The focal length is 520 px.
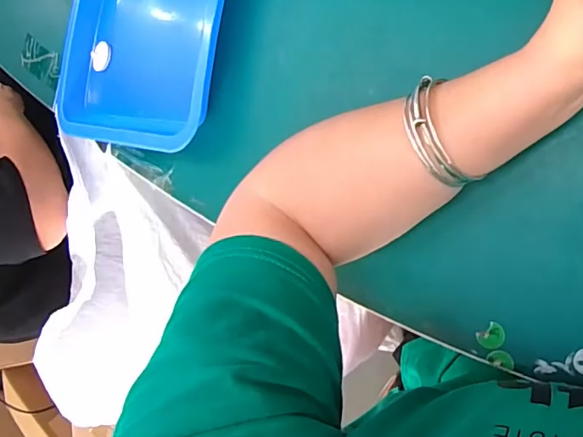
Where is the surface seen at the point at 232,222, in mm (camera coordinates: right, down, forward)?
(-37, 3, 321)

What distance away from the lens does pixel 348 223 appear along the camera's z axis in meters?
0.309

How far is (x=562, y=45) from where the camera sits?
22.6 centimetres

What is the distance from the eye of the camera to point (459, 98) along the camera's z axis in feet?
0.885

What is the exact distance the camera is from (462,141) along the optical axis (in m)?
0.271

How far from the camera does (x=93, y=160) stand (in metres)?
0.635

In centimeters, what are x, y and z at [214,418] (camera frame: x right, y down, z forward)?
(-3.6, 7.8, 19.7)

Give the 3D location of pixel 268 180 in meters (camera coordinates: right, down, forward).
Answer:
(-0.014, -0.023, 0.328)

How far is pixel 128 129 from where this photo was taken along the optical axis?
0.523 m

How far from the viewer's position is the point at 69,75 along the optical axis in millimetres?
564

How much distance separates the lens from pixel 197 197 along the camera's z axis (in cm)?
46.8

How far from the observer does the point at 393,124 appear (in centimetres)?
29.5
